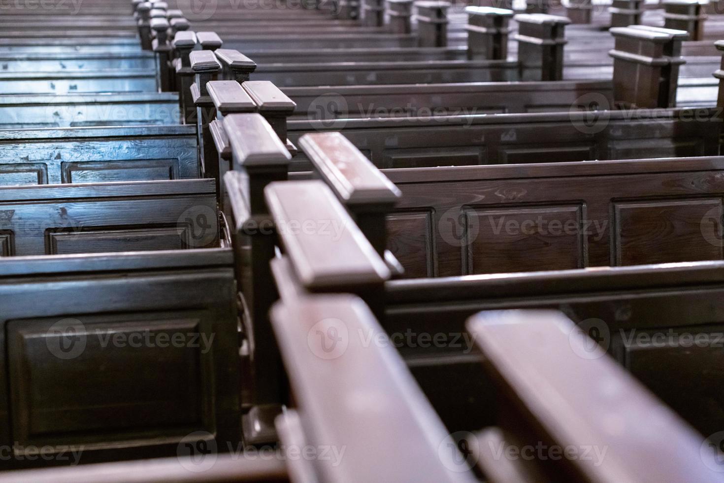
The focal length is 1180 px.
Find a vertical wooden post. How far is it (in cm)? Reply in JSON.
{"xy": [255, 258], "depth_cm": 300.2}
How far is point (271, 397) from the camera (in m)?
3.064
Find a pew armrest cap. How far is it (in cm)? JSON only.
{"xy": [348, 170], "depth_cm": 279.7}
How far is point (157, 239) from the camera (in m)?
4.503
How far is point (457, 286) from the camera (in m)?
2.968
